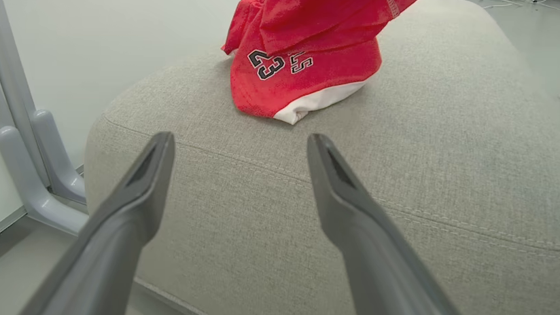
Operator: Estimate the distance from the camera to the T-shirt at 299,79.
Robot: approximately 13.3 inches
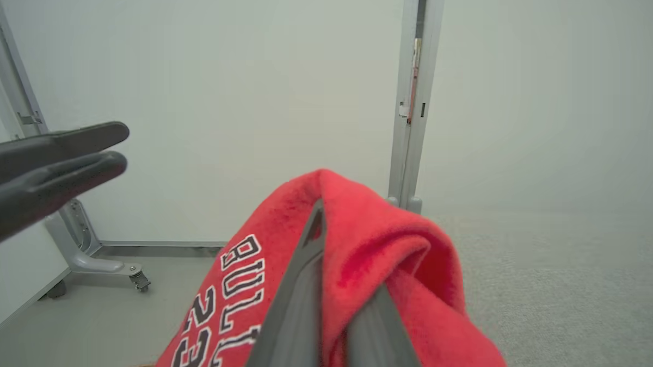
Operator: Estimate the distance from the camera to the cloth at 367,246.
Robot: approximately 2.9 inches
